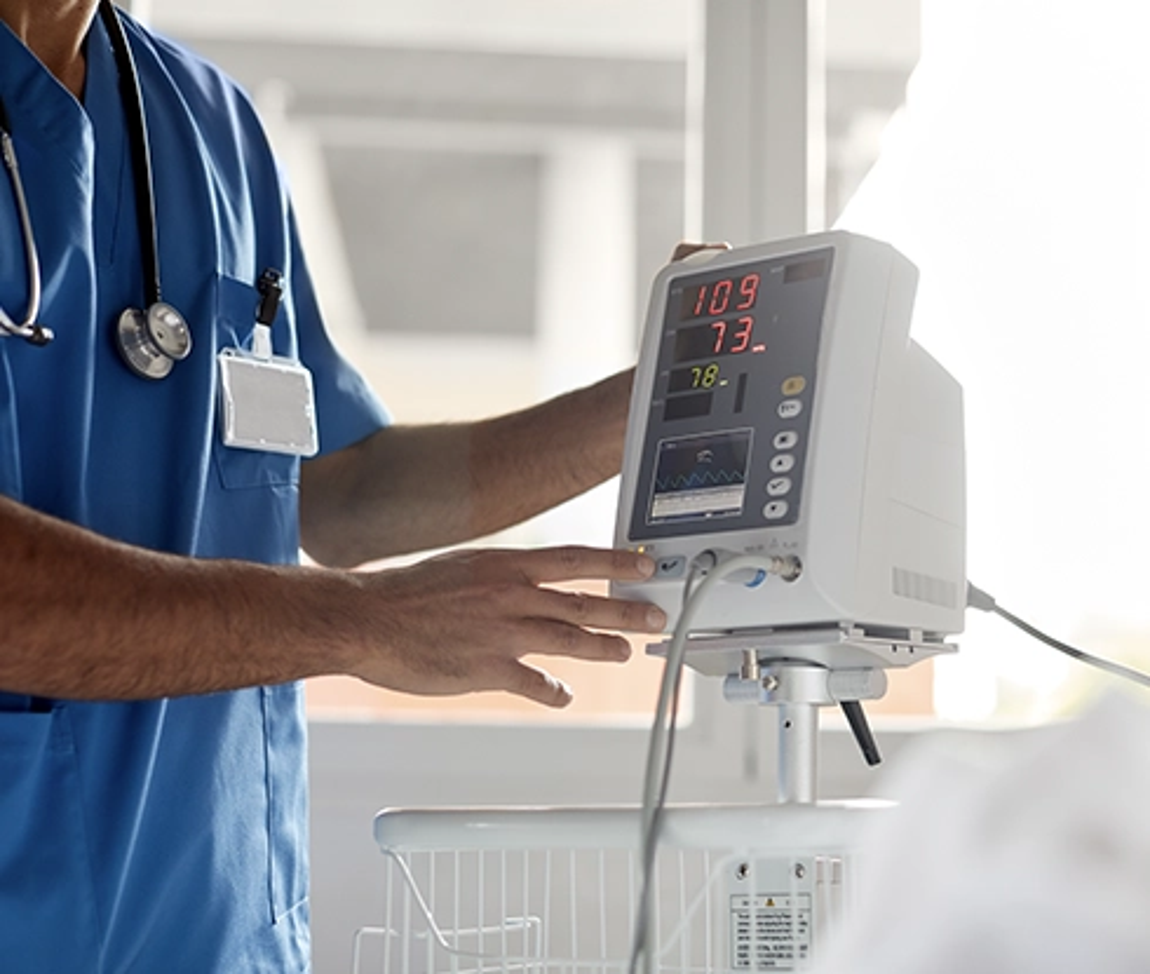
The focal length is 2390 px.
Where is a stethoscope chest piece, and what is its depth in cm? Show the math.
Pixel: (153, 339)
Edge pixels: (116, 343), (191, 334)
Span in the image = sqrt((191 - 116)^2 + (343 - 334)^2) = 76 px
Actual span: about 5.5 cm
Distance from the camera = focal length * actual span / span in the image = 2390 * 5.5 / 76 = 173.0 cm
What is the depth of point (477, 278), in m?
2.50
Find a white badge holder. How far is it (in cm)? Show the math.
Pixel: (266, 393)
Edge pixels: (264, 275), (275, 451)
Span in the image = sqrt((275 - 264)^2 + (451 - 275)^2) = 176 px
Actual span: about 13.5 cm
Distance from the camera = focal length * actual span / span in the image = 2390 * 13.5 / 176 = 183.3 cm
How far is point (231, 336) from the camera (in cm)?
183.8
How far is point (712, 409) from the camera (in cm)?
157.7
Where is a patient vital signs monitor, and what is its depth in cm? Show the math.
Pixel: (799, 444)
Edge pixels: (742, 247), (850, 627)
Span in the image = sqrt((850 - 742)^2 + (627 - 247)^2) = 395 px
Actual span: about 25.8 cm
Distance from the camera = focal length * actual span / span in the image = 2390 * 25.8 / 395 = 156.1 cm
